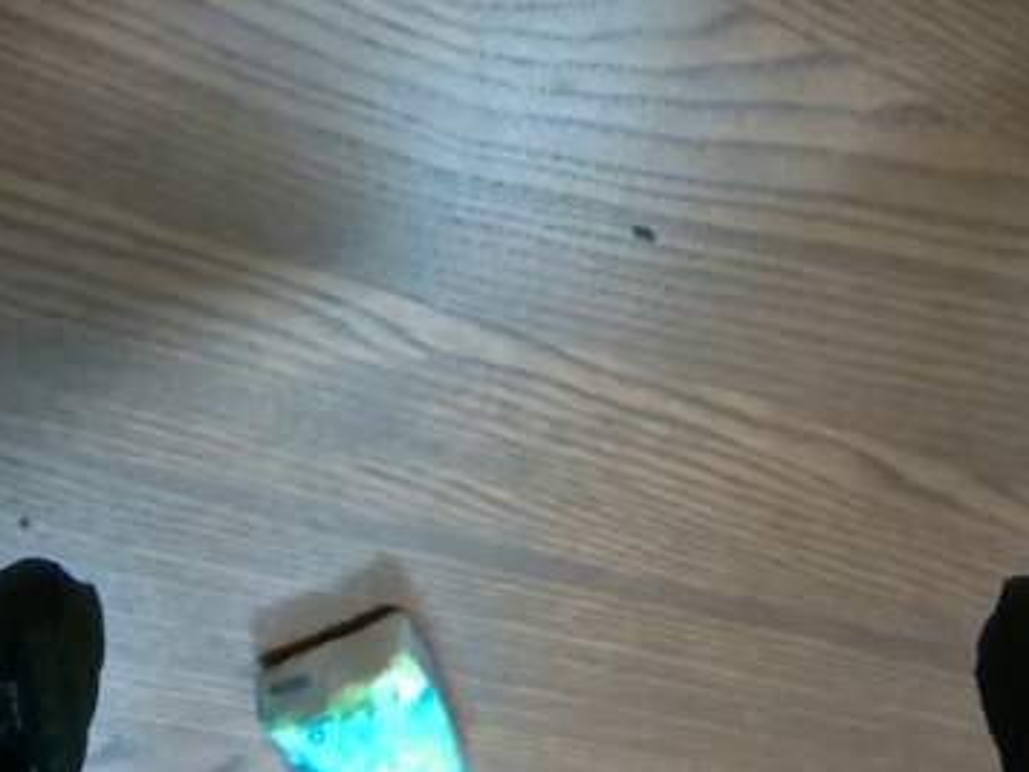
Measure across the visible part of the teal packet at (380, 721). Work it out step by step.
Physical size ≈ 4.9 cm
Edge pixels: (283, 753), (443, 702)
Apparent size = √((443 − 283)² + (753 − 702)²) = 168 px
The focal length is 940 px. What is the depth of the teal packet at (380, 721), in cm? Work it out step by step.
Depth = focal length × physical size / apparent size = 940 × 4.9 / 168 = 27.4 cm
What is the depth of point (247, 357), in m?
0.28
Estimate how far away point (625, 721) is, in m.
0.35
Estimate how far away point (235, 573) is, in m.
0.29
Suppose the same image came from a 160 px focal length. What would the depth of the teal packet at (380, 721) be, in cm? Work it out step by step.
Depth = focal length × physical size / apparent size = 160 × 4.9 / 168 = 4.7 cm
